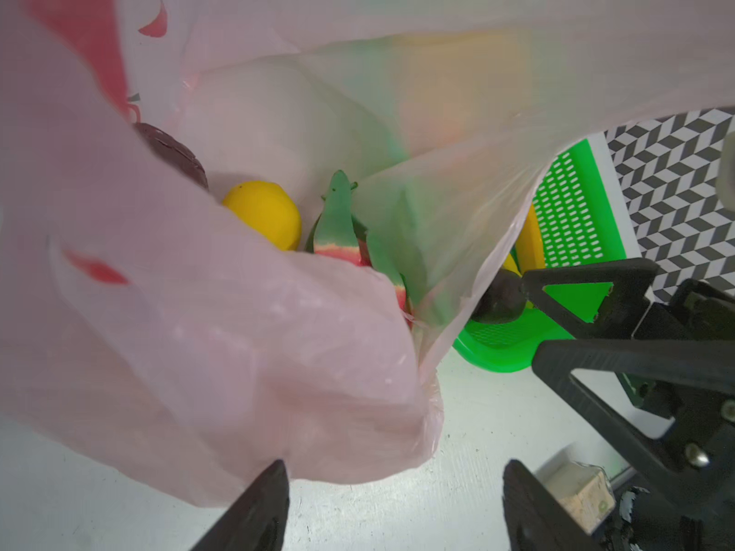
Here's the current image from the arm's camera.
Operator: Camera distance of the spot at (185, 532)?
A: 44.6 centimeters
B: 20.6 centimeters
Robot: B
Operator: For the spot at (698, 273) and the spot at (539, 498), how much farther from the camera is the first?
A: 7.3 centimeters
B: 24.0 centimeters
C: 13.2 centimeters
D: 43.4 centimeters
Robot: D
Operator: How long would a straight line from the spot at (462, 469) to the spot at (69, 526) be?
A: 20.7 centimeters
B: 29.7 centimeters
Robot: B
